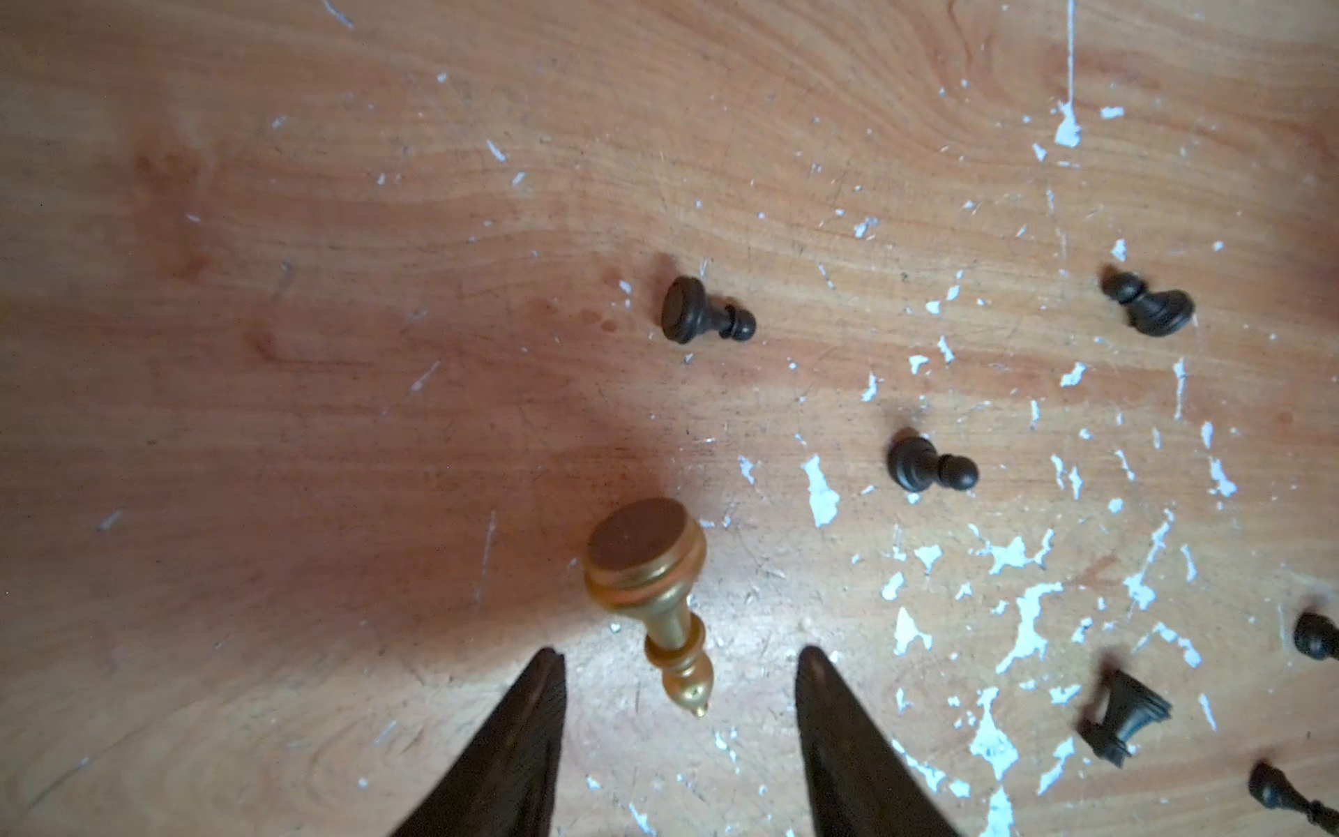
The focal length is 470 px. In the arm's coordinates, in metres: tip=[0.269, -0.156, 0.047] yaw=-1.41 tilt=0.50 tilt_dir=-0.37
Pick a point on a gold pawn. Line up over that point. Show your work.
Gold pawn: pixel (644, 562)
Going straight down, the gripper lands at: (661, 634)
Gap right in the image ≈ -0.005 m
Gap up in the image ≈ 0.018 m
Image right, in the arm's axes = (cos(yaw), sin(yaw)) = (cos(-1.41), sin(-1.41)) = (0.160, -0.987)
Image up, in the arm's axes = (-sin(yaw), cos(yaw)) = (0.987, 0.160)
Move = gap right × image right + gap up × image up = -0.005 × (0.160, -0.987) + 0.018 × (0.987, 0.160) = (0.017, 0.008) m
Target = tip + move = (0.269, -0.156) + (0.017, 0.008) = (0.286, -0.148) m
Length of the move = √(0.017² + 0.008²) = 0.019 m
Already lined up (within 0.02 m)? 0.019 < 0.02, so yes
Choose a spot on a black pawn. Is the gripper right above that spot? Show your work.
Black pawn: pixel (690, 315)
Going straight down, the gripper lands at: (661, 634)
Gap right in the image ≈ 0.008 m
Gap up in the image ≈ 0.070 m
Image right, in the arm's axes = (cos(yaw), sin(yaw)) = (cos(-1.41), sin(-1.41)) = (0.160, -0.987)
Image up, in the arm's axes = (-sin(yaw), cos(yaw)) = (0.987, 0.160)
Move = gap right × image right + gap up × image up = 0.008 × (0.160, -0.987) + 0.070 × (0.987, 0.160) = (0.070, 0.003) m
Target = tip + move = (0.269, -0.156) + (0.070, 0.003) = (0.339, -0.153) m
Length of the move = √(0.070² + 0.003²) = 0.070 m
Lined up (within 0.02 m)? 0.070 ≥ 0.02, so no
